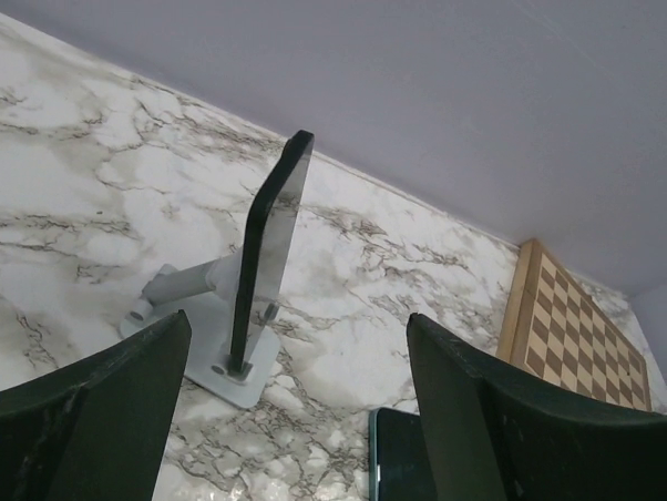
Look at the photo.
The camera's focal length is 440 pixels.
Query: To approach the phone at [402, 487] from its side facing away from the gripper, should you come in from the left or right, in the camera's view?
Result: right
Query: If this photo were flipped horizontally, would the phone at [402, 487] appear on the left or right side of the gripper?
Result: left
